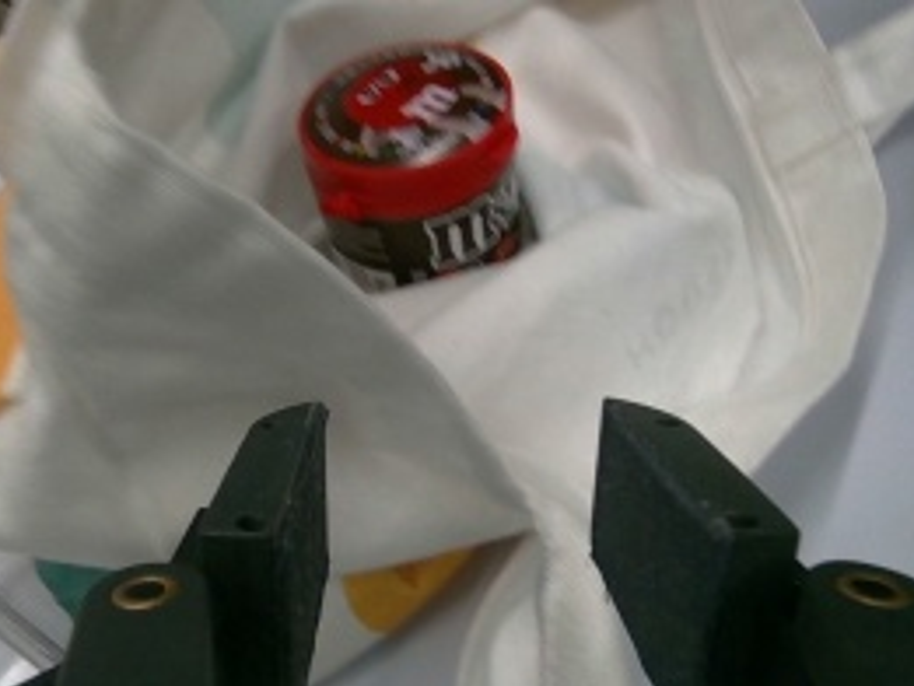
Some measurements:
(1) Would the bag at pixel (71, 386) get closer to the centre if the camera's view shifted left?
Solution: yes
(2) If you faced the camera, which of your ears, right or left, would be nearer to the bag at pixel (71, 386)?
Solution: right
